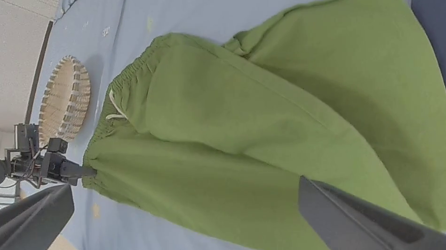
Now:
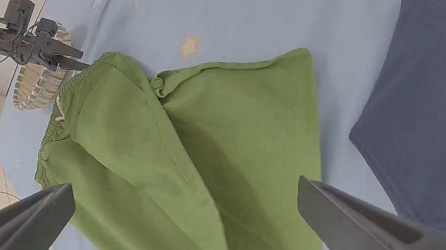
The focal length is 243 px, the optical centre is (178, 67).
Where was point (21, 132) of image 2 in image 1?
hidden
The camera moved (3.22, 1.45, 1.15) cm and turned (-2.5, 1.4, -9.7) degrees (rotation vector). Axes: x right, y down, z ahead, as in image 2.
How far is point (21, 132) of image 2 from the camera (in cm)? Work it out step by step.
In image 1: hidden, so can't triangulate
Depth by eye ≈ 73.5 cm
